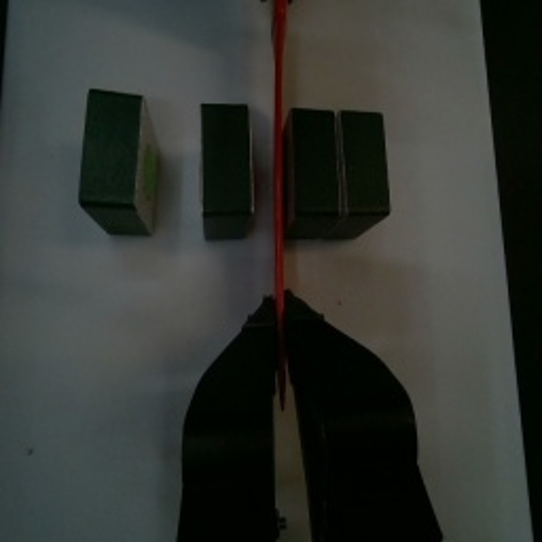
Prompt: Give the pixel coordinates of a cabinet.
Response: Not found

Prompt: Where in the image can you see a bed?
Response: No bed in this image

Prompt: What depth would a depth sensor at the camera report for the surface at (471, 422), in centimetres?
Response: About 14.5 cm

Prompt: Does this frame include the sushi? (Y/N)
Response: Y

